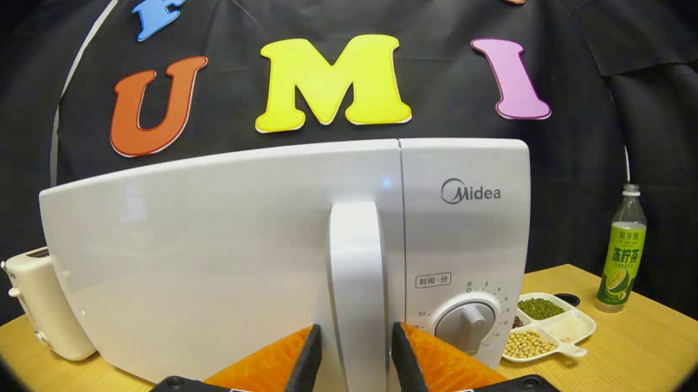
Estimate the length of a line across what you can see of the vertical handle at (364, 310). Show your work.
Actual size ≈ 2.1 cm
Edge pixels: (334, 312), (386, 309)
Size in pixels = √((386 - 334)² + (312 - 309)²) = 52 px
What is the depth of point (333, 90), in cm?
53.5
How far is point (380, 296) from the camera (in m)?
0.10
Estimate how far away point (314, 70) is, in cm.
53.1
